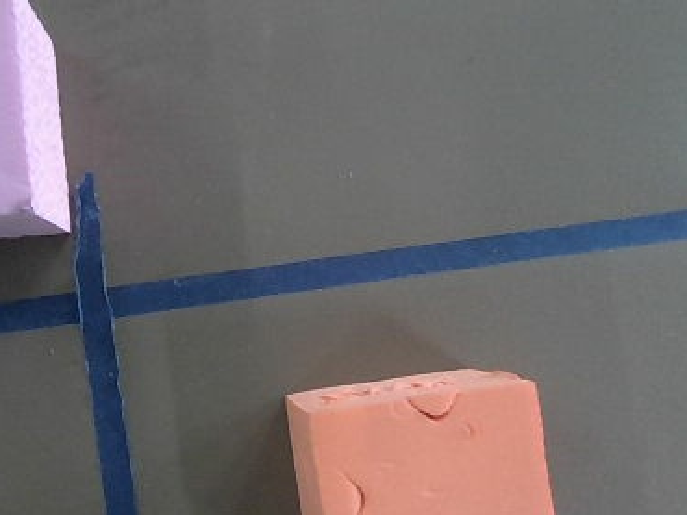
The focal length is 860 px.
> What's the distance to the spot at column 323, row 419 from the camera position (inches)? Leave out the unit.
8.1
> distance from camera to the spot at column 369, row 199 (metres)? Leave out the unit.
0.270
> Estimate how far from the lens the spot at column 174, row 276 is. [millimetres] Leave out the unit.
258
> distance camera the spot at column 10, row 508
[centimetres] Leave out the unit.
24.7
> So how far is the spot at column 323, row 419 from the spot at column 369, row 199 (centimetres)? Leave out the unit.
8.7
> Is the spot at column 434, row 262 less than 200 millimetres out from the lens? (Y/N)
N.
